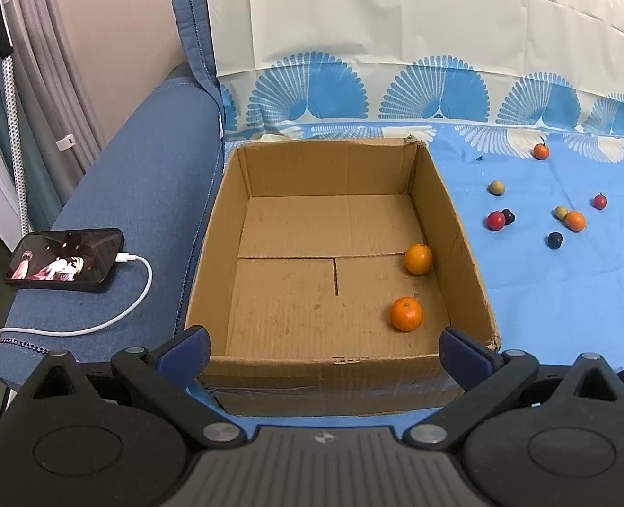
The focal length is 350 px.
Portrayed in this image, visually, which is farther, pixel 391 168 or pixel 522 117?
pixel 522 117

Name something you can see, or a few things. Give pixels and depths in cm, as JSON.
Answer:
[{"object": "dark plum-like fruit", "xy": [555, 240], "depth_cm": 47.7}, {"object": "small red fruit", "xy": [599, 201], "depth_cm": 52.2}, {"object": "small orange fruit", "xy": [574, 220], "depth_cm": 49.3}, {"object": "stemmed orange fruit", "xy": [540, 151], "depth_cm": 62.5}, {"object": "phone", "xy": [65, 259], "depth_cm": 30.9}, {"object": "pale round fruit", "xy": [496, 187], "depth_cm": 56.7}]

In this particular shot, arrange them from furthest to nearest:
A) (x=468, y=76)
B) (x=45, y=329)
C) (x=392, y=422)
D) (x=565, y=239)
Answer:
1. (x=468, y=76)
2. (x=565, y=239)
3. (x=392, y=422)
4. (x=45, y=329)

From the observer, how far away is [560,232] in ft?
1.65

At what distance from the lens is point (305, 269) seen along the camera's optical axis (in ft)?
1.53

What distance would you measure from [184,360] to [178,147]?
47.6 cm

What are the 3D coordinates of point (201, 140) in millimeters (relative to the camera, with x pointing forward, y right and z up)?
(574, -194, 195)

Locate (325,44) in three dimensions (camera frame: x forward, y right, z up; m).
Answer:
(0.627, 0.023, 0.425)

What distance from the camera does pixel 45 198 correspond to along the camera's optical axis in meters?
0.69

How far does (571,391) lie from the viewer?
0.06 metres

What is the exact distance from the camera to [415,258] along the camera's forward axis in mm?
433

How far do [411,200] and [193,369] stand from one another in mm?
483

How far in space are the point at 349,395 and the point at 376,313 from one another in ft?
0.41

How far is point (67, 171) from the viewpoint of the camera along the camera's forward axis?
2.375ft

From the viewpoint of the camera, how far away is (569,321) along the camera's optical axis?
1.300ft

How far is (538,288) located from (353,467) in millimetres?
507

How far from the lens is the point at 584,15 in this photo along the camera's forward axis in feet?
1.73

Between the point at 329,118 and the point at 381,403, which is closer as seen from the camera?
the point at 381,403
